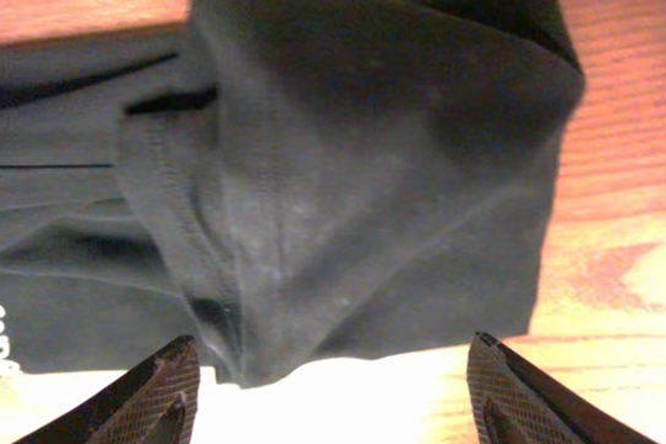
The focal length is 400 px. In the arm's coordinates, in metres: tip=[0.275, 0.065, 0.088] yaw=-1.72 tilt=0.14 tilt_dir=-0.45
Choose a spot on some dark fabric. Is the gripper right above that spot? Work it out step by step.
Dark fabric: at (212, 128)
Going straight down, the gripper lands at: (322, 233)
Error right in the picture: about -0.047 m
Error up in the picture: about 0.049 m
Picture right, in the arm's axes = (cos(yaw), sin(yaw)) = (cos(-1.72), sin(-1.72)) = (-0.149, -0.989)
Picture up, in the arm's axes = (-sin(yaw), cos(yaw)) = (0.989, -0.149)
Move = error right * picture right + error up * picture up = -0.047 * (-0.149, -0.989) + 0.049 * (0.989, -0.149) = (0.055, 0.039) m
Target = tip + move = (0.275, 0.065) + (0.055, 0.039) = (0.330, 0.104) m
Distance to move = sqrt(0.055^2 + 0.039^2) = 0.067 m
Lined up (within 0.02 m)? 0.067 >= 0.02, so no
